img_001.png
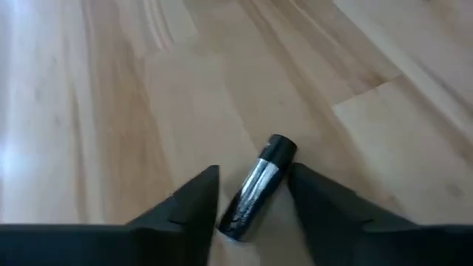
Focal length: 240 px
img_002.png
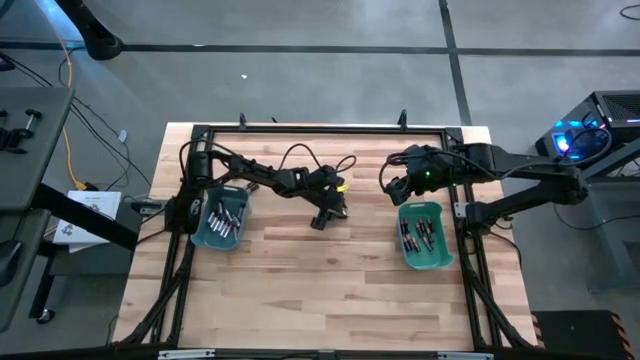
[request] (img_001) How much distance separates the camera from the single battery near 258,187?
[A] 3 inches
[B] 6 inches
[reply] A
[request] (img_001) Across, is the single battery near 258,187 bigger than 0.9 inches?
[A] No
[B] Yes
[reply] A
